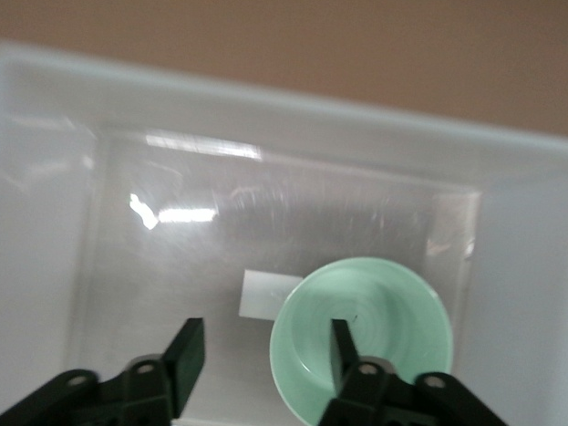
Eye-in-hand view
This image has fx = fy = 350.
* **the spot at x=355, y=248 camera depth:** 27.7 centimetres.
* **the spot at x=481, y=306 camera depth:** 26.1 centimetres.
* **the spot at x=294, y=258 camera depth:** 27.5 centimetres.
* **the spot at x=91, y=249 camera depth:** 26.7 centimetres.
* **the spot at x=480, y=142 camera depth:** 17.8 centimetres.
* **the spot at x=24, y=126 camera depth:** 18.6 centimetres.
